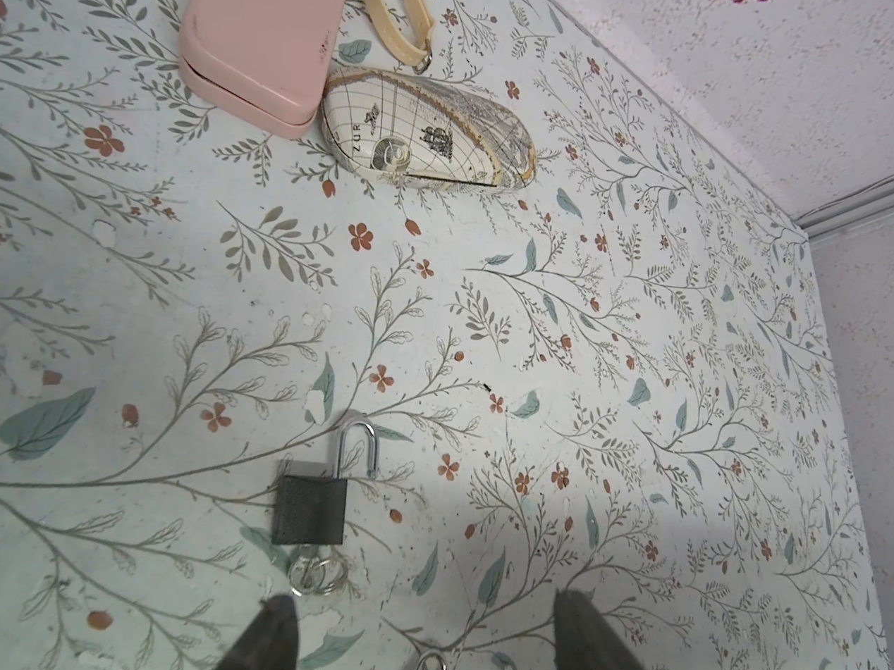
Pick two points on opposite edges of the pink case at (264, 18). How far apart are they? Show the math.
Physical size ≈ 7.2 cm
Opposite edges: (189, 1), (335, 36)
Apparent size = √((335 - 189)² + (36 - 1)²) = 150 px
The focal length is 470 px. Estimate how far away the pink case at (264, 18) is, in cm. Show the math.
Distance from the camera = focal length · physical size / apparent size = 470 · 7.2 / 150 = 22.6 cm
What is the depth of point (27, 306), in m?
0.186
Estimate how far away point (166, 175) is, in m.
0.226
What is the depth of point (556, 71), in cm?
44.2
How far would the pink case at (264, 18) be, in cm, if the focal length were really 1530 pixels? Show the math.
Distance from the camera = focal length · physical size / apparent size = 1530 · 7.2 / 150 = 73.4 cm
